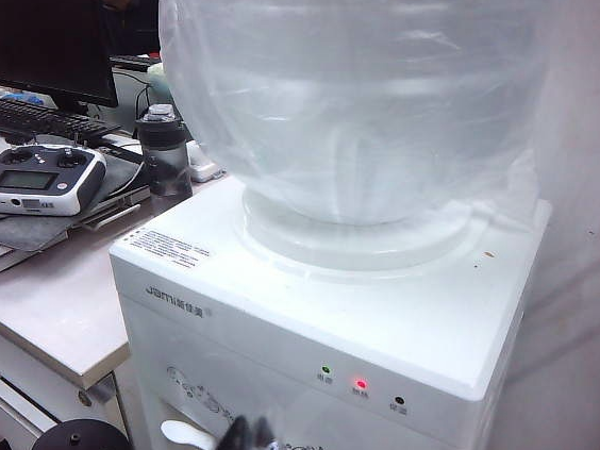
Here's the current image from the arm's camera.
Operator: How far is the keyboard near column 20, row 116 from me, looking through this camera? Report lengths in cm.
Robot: 110.8
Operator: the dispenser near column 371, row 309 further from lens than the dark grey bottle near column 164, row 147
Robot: No
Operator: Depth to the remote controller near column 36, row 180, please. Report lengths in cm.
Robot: 73.2
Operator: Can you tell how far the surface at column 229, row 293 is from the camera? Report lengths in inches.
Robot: 13.3
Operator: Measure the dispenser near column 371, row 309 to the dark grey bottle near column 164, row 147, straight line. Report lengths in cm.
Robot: 53.2
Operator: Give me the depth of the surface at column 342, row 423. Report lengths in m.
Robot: 0.316
